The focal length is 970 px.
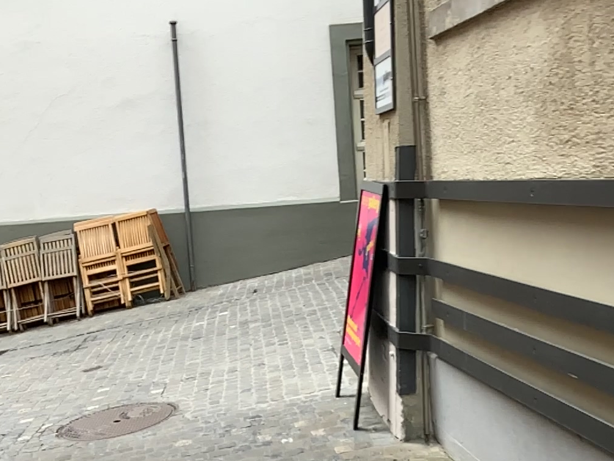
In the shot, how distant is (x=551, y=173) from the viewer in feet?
11.0

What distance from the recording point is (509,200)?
3694 mm

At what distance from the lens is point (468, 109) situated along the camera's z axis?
13.5 ft

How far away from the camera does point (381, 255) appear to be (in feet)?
15.9

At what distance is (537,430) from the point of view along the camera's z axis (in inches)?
138

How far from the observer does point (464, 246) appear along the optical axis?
13.7 feet

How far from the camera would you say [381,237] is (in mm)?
4846
